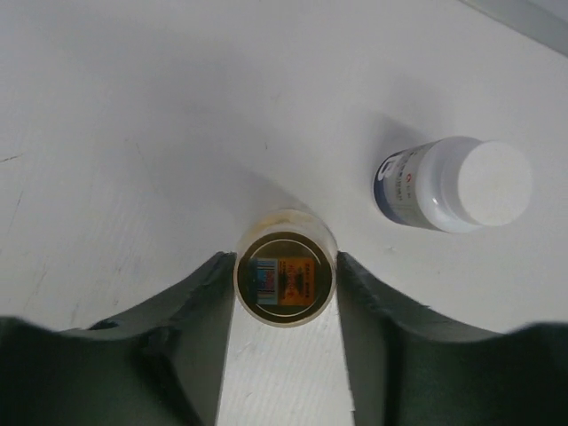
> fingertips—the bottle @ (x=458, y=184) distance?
Estimated at 82 millimetres.
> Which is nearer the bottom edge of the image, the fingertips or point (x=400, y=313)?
Point (x=400, y=313) is nearer the bottom of the image than the fingertips.
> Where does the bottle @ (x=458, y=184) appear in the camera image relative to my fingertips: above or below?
The bottle @ (x=458, y=184) appears above the fingertips in the camera image.
